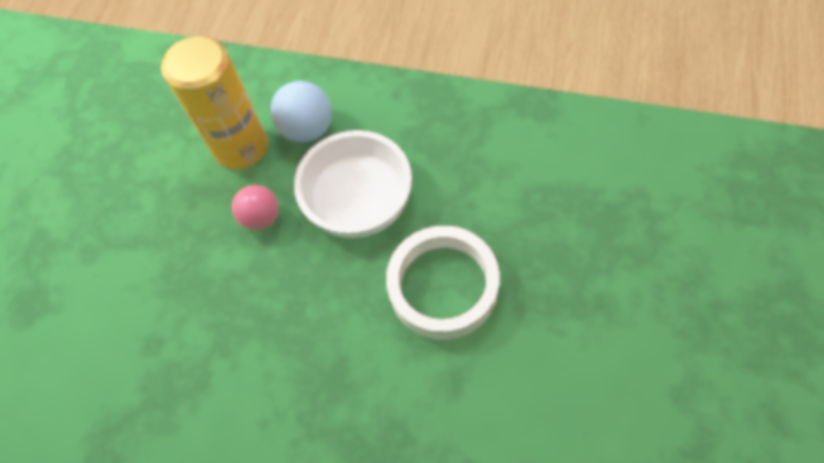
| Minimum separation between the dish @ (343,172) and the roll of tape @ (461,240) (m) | 0.023 |
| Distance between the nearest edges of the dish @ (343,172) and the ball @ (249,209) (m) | 0.019 |
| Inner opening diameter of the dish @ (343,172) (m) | 0.094 |
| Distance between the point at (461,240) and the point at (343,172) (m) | 0.138 |
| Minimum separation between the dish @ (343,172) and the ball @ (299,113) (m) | 0.013 |
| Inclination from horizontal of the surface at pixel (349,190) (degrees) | 0 |
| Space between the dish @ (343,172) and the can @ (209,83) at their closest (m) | 0.050 |
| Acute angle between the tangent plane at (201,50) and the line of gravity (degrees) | 90 |
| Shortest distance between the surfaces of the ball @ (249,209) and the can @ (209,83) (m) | 0.035 |
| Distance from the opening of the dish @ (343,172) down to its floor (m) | 0.025 |
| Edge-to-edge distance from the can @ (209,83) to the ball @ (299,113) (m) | 0.011 |
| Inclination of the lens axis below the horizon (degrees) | 64 |
